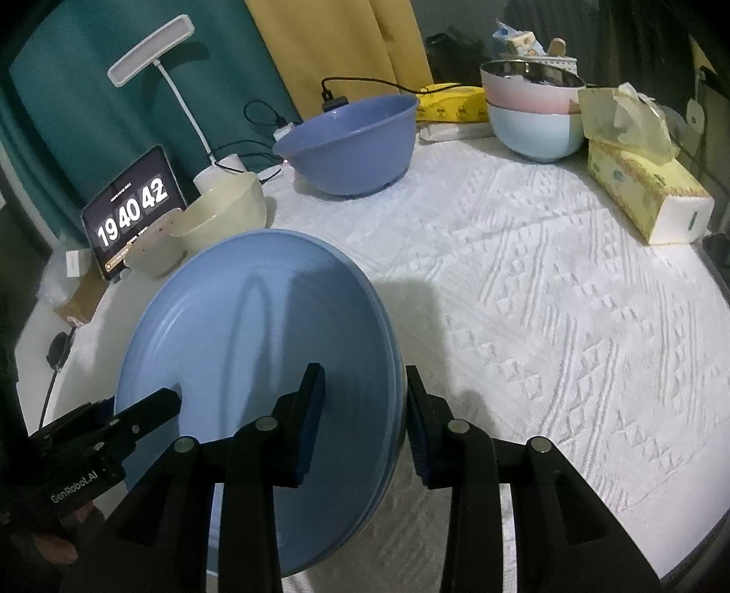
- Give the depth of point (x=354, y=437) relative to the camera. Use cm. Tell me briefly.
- It's 10 cm away.
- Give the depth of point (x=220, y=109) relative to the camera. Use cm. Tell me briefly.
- It's 35 cm away.
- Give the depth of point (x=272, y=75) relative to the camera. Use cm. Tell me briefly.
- It's 35 cm away.
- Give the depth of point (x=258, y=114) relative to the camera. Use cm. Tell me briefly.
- It's 38 cm away.
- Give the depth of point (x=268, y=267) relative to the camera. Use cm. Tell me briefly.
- It's 17 cm away.
